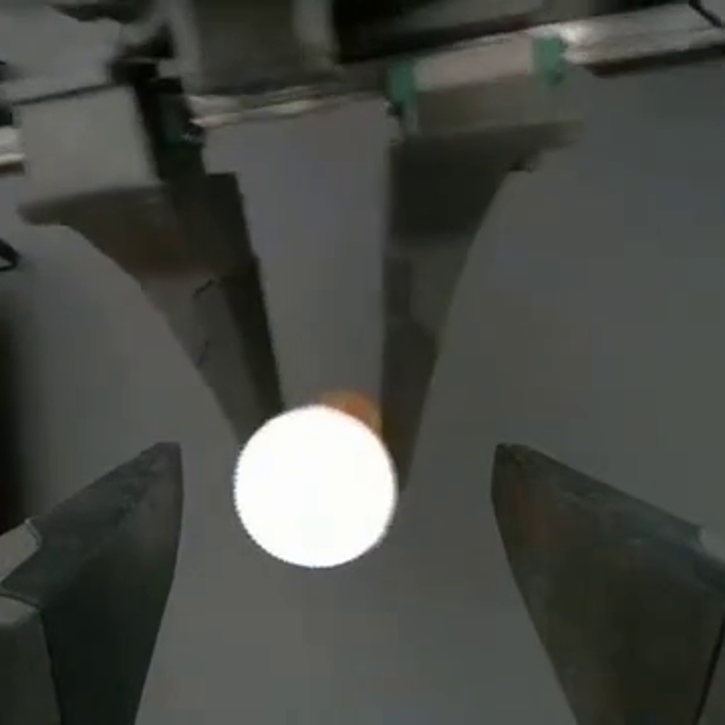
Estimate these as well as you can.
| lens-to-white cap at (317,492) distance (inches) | 4.1 |
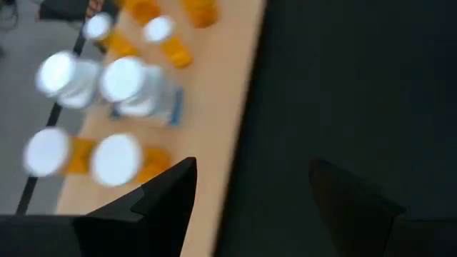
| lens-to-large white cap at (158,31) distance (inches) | 8.8 |
